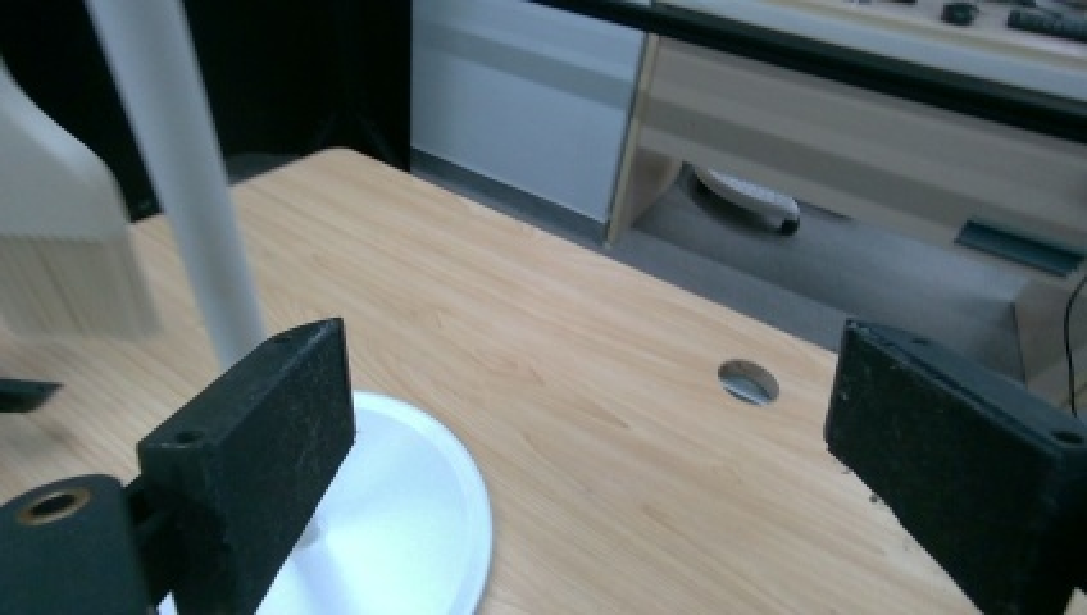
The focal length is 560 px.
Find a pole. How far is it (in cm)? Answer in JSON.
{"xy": [173, 167], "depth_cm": 15.5}
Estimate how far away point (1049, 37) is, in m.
1.088
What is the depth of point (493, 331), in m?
0.461
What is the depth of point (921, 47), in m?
1.064
